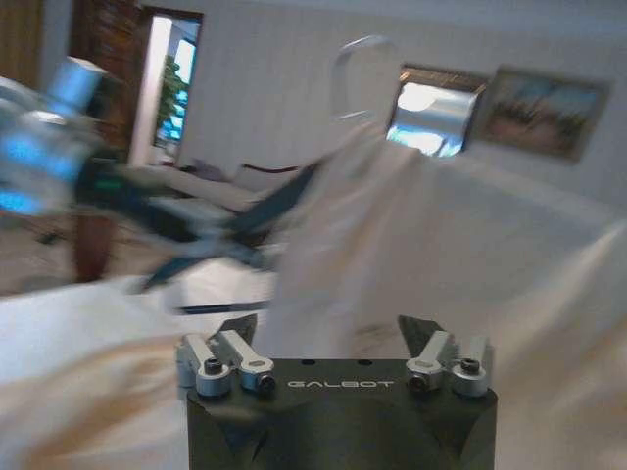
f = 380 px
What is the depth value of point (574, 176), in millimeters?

Depth: 3002 mm.

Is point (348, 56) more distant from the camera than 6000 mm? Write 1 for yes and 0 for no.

0

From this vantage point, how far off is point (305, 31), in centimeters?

I'd say 377.8 cm.

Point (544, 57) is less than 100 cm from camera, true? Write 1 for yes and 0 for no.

0

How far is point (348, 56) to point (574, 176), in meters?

Approximately 2.223 m.

